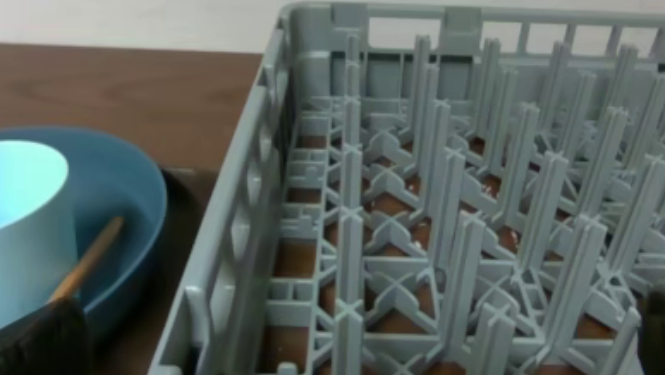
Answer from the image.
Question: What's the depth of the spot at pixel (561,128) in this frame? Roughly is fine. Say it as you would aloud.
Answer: Seventeen inches

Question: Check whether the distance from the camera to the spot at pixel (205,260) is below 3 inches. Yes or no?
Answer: No

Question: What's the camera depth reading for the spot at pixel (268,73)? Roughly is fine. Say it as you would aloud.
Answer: Thirteen inches

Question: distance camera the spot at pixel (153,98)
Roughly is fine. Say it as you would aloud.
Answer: Twenty-one inches

